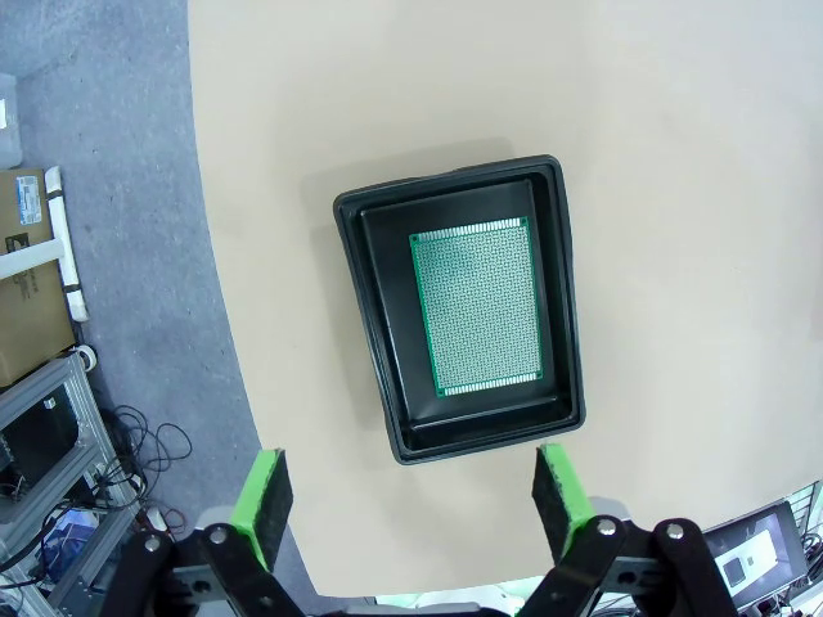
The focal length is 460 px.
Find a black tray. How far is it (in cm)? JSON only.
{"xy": [430, 424], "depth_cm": 33.6}
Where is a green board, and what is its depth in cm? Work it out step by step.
Position in the image: (472, 269)
Edges: (423, 316), (535, 297)
Size in the image = √((535 - 423)² + (316 - 297)²) = 114 px
True size ≈ 7.8 cm
Distance = focal length × true size / size in the image = 460 × 7.8 / 114 = 31.5 cm
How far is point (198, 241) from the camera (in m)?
1.137
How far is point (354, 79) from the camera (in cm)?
26.7
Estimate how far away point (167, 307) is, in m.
1.191
